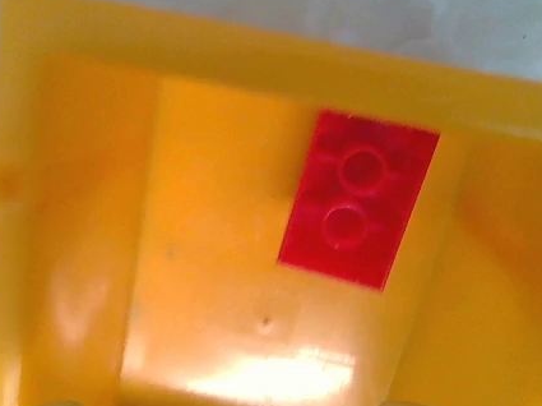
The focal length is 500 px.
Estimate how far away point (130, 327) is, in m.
0.19
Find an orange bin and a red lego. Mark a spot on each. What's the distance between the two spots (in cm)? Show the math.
Orange bin: at (231, 374), depth ≈ 18.7 cm
Red lego: at (367, 166), depth ≈ 13.1 cm
Offset across the image ≈ 7.8 cm
Depth offset = 18.7 − 13.1 = 5.6 cm
Total distance = √(offset across the image² + depth offset²) = √(7.8² + 5.6²) = 9.6 cm
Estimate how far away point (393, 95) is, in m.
0.08
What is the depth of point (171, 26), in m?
0.08
